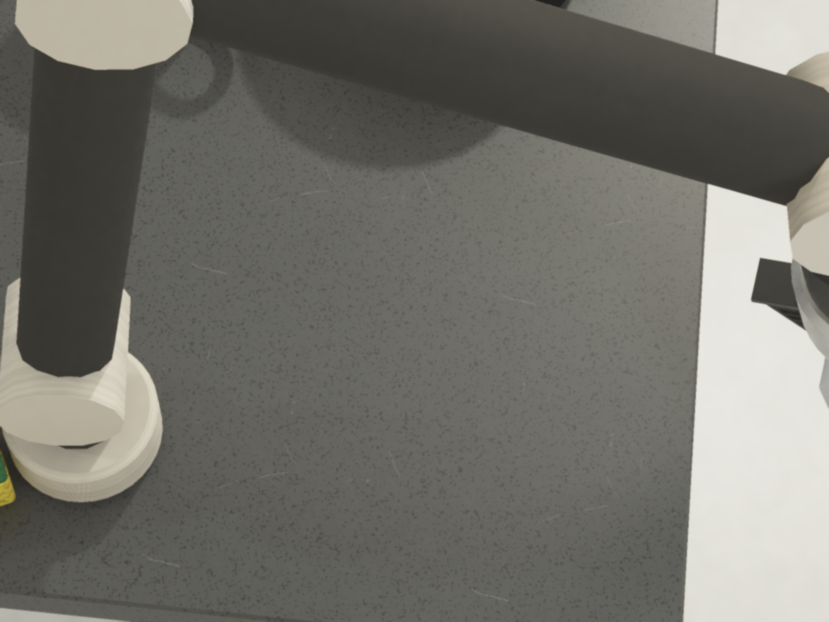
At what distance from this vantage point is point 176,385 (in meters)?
1.279

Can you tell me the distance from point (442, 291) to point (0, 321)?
0.249 metres

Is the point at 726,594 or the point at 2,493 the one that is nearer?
the point at 2,493

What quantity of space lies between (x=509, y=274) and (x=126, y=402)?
23.3cm

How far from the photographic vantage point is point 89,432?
3.863 ft

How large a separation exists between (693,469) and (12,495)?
1016 mm

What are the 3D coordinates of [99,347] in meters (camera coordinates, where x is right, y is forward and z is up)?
(-0.154, 1.123, -0.018)

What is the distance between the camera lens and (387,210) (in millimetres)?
1329

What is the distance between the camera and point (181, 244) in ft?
4.324

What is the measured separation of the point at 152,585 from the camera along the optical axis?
1.227 m

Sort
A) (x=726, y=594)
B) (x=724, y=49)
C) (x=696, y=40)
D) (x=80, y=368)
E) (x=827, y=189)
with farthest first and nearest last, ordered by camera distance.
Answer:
(x=724, y=49)
(x=726, y=594)
(x=696, y=40)
(x=80, y=368)
(x=827, y=189)

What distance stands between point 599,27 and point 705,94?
47 millimetres

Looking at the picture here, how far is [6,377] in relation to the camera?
3.785 feet

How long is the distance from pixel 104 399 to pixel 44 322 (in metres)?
0.071

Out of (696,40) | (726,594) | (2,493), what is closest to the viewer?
(2,493)

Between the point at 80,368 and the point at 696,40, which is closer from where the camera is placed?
the point at 80,368

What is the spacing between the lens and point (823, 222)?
87.9 centimetres

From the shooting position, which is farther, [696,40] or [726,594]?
[726,594]

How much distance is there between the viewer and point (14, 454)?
1.226 meters

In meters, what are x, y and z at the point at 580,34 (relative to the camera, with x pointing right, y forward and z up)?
(0.062, 0.866, 0.104)

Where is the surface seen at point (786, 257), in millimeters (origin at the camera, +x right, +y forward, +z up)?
(361, 2235, 52)

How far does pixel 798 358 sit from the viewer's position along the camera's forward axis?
7.178 feet

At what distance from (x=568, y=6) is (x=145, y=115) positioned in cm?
50.4
